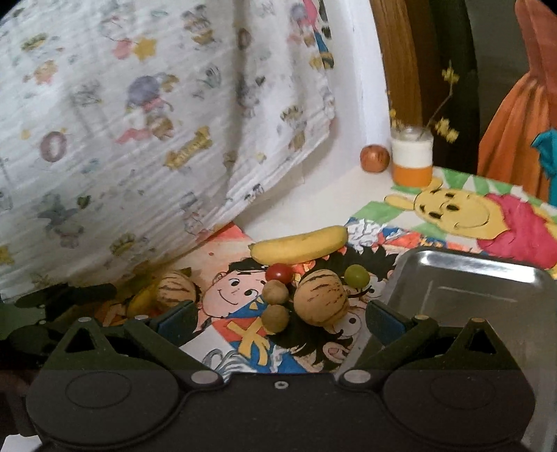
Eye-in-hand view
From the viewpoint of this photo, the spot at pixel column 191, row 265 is 35.8 cm away.
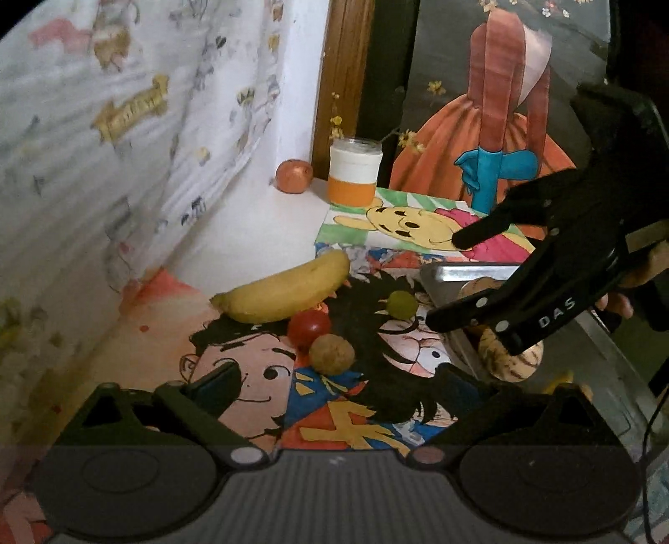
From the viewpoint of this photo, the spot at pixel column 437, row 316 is 18.4 cm away.
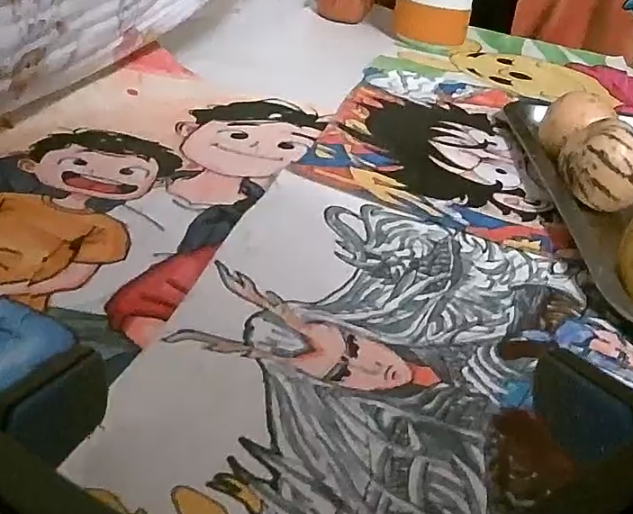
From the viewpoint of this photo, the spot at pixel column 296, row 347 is 21.1 cm away.
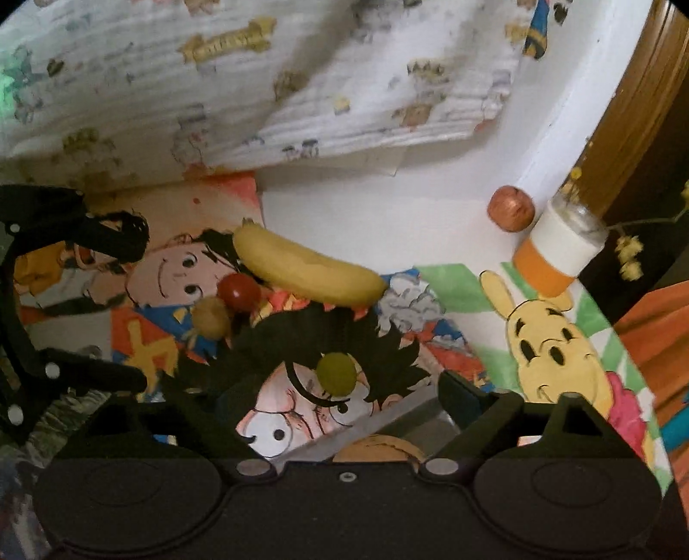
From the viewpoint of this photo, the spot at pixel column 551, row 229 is 29.1 cm away.
